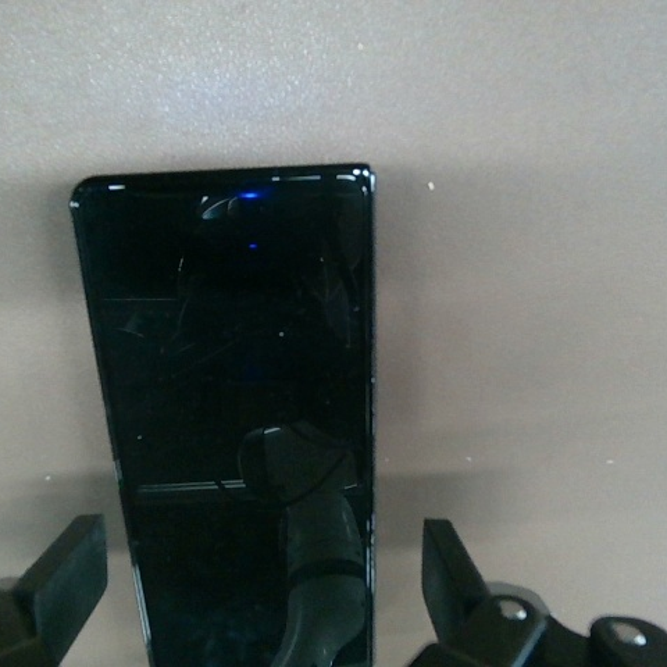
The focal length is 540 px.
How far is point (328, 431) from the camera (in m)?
0.14
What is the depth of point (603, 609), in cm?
18.6
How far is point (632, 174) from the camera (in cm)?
13.8
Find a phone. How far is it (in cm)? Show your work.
Position in the image: (228, 278)
Opposite edges: (107, 415), (373, 415)
Apparent size = 373 − 107 = 266 px
Physical size ≈ 6.9 cm
Distance from the camera = focal length × physical size / apparent size = 540 × 6.9 / 266 = 14.0 cm
